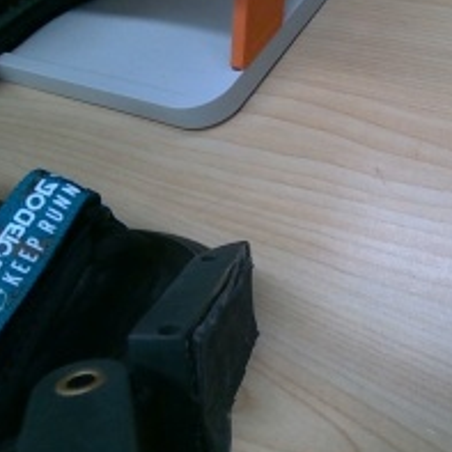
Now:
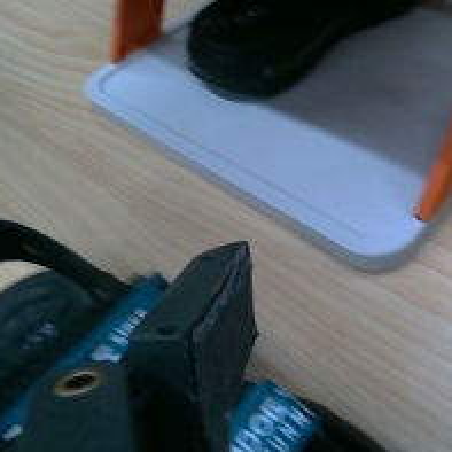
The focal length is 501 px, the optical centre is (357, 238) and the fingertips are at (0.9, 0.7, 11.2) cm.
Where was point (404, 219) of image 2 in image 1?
[223, 73]
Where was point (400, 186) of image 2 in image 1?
[218, 50]
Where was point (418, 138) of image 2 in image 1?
[221, 4]
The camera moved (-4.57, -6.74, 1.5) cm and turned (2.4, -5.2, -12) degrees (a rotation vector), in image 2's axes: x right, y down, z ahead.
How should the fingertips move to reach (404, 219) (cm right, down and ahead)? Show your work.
Match in image 1: (223, 73)
Lens distortion: small
With the camera's turn undone = (223, 73) rotated by (-2.4, 5.2, 12) degrees = (305, 80)
Disparity in y = 80 - 219 = -139 px
Pixels from centre = 80 - 238 = -158 px
Depth = (focal length * move down - pixels from centre * move ahead) / disparity = (501 * (-6.74) - (-158) * 1.5) / (-139) = (-3376.74 - (-237)) / (-139) = -3139.74 / (-139) = 22.6 cm
Right of the camera = (x - centre x) * depth / focal length = (404 - 357) * 22.6 / 501 = 2.1 cm
Down from the camera = (y - centre y) * depth / focal length = (219 - 238) * 22.6 / 501 = -0.9 cm
From the fingertips = (right, down, depth) - fingertips = (2.1, -0.9, 22.6) - (0.9, 0.7, 11.2) = (1.2, -1.6, 11.4) cm
Would the fingertips close on that exact spot? no
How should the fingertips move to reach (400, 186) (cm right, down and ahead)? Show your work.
Match in image 1: (218, 50)
Lens distortion: small
With the camera's turn undone = (218, 50) rotated by (-2.4, 5.2, 12) degrees = (306, 57)
Disparity in y = 57 - 186 = -129 px
Pixels from centre = 57 - 238 = -181 px
Depth = (focal length * move down - pixels from centre * move ahead) / disparity = (501 * (-6.74) - (-181) * 1.5) / (-129) = (-3376.74 - (-271.5)) / (-129) = -3105.24 / (-129) = 24.1 cm
Right of the camera = (x - centre x) * depth / focal length = (400 - 357) * 24.1 / 501 = 2.1 cm
Down from the camera = (y - centre y) * depth / focal length = (186 - 238) * 24.1 / 501 = -2.5 cm
From the fingertips = (right, down, depth) - fingertips = (2.1, -2.5, 24.1) - (0.9, 0.7, 11.2) = (1.2, -3.2, 12.9) cm
Would the fingertips close on that exact spot? no
